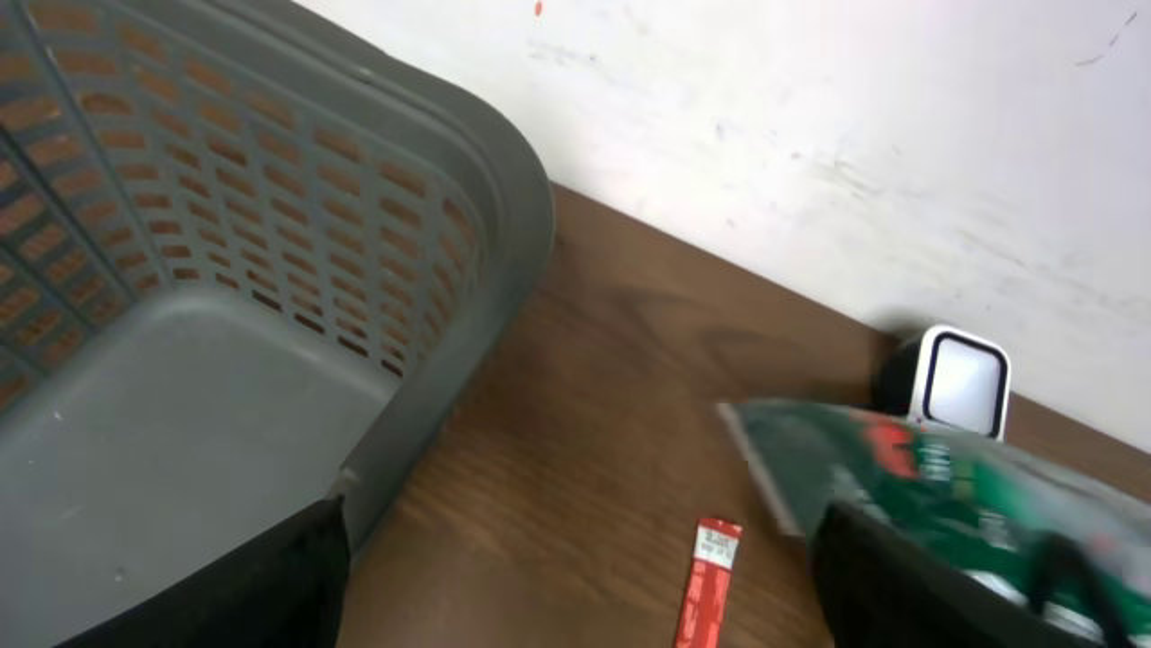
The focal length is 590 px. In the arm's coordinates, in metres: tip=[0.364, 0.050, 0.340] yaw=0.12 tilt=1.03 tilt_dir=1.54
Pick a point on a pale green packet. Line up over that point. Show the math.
Pale green packet: at (968, 495)
Spot straight below the gripper: (447, 642)
Gap right in the picture: about 0.222 m
Gap up in the picture: about 0.055 m
Picture right, in the arm's axes = (cos(yaw), sin(yaw)) = (cos(0.12), sin(0.12)) = (0.993, 0.120)
Picture up, in the arm's axes = (-sin(yaw), cos(yaw)) = (-0.120, 0.993)
Move = gap right * picture right + gap up * picture up = 0.222 * (0.993, 0.120) + 0.055 * (-0.120, 0.993) = (0.214, 0.081) m
Goal = tip + move = (0.364, 0.050) + (0.214, 0.081) = (0.578, 0.131) m
Distance to move = sqrt(0.214^2 + 0.081^2) = 0.229 m
Lined up before moving (within 0.02 m)? 0.229 >= 0.02, so no
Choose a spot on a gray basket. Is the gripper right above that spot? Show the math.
Gray basket: at (277, 218)
Spot straight below the gripper: (447, 642)
Gap right in the picture: about -0.131 m
Gap up in the picture: about 0.203 m
Picture right, in the arm's axes = (cos(yaw), sin(yaw)) = (cos(0.12), sin(0.12)) = (0.993, 0.120)
Picture up, in the arm's axes = (-sin(yaw), cos(yaw)) = (-0.120, 0.993)
Move = gap right * picture right + gap up * picture up = -0.131 * (0.993, 0.120) + 0.203 * (-0.120, 0.993) = (-0.154, 0.186) m
Goal = tip + move = (0.364, 0.050) + (-0.154, 0.186) = (0.210, 0.236) m
Distance to move = sqrt((-0.154)^2 + 0.186^2) = 0.241 m
Lined up (within 0.02 m)? 0.241 >= 0.02, so no
